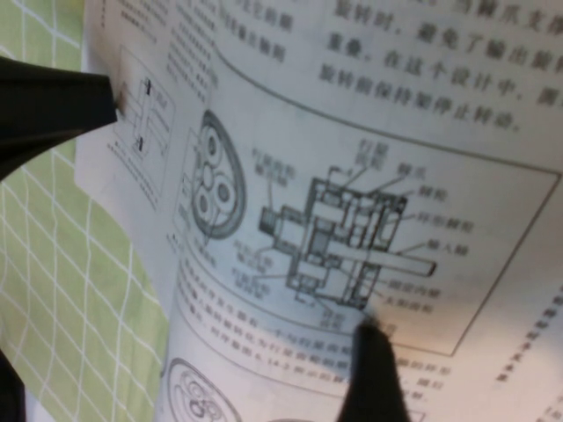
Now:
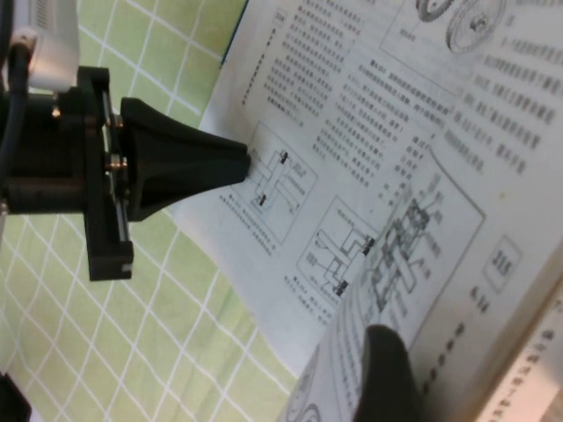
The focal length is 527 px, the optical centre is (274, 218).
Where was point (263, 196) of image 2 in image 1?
[140, 139]
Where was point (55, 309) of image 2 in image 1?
[22, 283]
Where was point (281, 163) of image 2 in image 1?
[148, 95]
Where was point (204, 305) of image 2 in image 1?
[130, 271]
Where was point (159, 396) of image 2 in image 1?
[114, 368]
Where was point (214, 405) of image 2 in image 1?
[157, 378]
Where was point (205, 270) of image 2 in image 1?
[120, 232]
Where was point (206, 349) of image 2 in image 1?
[138, 319]
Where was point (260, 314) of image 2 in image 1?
[156, 280]
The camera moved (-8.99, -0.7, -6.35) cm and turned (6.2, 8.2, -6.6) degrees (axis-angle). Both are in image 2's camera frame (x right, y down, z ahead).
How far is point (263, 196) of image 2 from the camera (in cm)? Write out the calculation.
Match in image 1: (140, 139)
Lens distortion: small
Corrected for the turn = (140, 139) rotated by (-6.2, -8.2, 6.6) degrees = (66, 174)
Shift in x = 66 - 263 = -197 px
Pixels from centre = 66 - 274 = -208 px
Depth = (focal length * move right - pixels from centre * move ahead) / shift = (527 * (-8.99) - (-208) * (-6.35)) / (-197) = (-4737.73 - 1320.8) / (-197) = -6058.53 / (-197) = 30.8 cm
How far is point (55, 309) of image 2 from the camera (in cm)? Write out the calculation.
Match in image 1: (22, 283)
Lens distortion: small
Corrected for the turn = (22, 283) rotated by (-6.2, -8.2, 6.6) degrees = (-94, 313)
Shift in x = -94 - 55 = -149 px
Pixels from centre = -94 - 274 = -368 px
Depth = (focal length * move right - pixels from centre * move ahead) / shift = (527 * (-8.99) - (-368) * (-6.35)) / (-149) = (-4737.73 - 2336.8) / (-149) = -7074.53 / (-149) = 47.5 cm
